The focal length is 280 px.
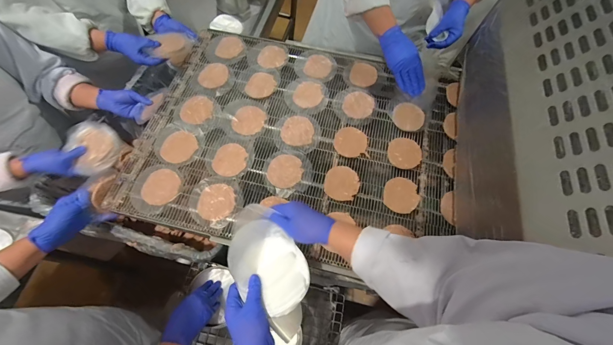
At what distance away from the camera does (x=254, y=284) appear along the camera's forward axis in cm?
47.9

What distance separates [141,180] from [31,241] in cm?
23.2

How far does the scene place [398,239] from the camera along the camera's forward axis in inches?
17.55

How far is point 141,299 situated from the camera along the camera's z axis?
128.0 cm

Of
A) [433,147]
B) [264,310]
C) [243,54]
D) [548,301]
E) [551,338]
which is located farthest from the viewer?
[243,54]

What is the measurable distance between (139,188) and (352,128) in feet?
1.774

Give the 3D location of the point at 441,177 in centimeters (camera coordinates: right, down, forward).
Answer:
(33.5, 1.2, 68.8)

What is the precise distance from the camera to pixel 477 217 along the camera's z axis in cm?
50.3

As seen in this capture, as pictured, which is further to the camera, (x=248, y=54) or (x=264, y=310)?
(x=248, y=54)

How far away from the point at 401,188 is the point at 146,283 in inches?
49.43

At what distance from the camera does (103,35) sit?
772mm

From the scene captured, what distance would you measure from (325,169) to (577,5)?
0.552m

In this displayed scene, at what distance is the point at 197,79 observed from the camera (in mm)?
787

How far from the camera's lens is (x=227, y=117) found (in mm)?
738

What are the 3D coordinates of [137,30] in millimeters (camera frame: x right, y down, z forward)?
(-600, -503, 984)

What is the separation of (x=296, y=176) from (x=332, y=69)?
35.6 cm

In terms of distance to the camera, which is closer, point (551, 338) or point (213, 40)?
point (551, 338)

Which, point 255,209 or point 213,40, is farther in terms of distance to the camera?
point 213,40

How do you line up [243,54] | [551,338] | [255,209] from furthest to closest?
[243,54] > [255,209] > [551,338]

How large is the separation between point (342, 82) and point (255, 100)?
250 mm

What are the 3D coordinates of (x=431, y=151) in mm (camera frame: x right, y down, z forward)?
(325, -55, 720)

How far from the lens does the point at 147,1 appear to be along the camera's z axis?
0.880 meters

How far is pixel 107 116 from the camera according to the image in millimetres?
867
